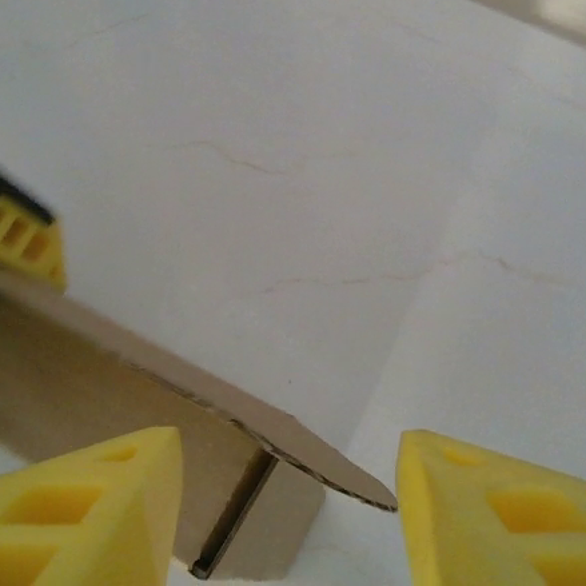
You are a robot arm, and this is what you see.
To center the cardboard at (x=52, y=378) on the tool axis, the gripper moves 3.1in left and 1.6in down.
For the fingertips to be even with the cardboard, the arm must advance 2.8in.
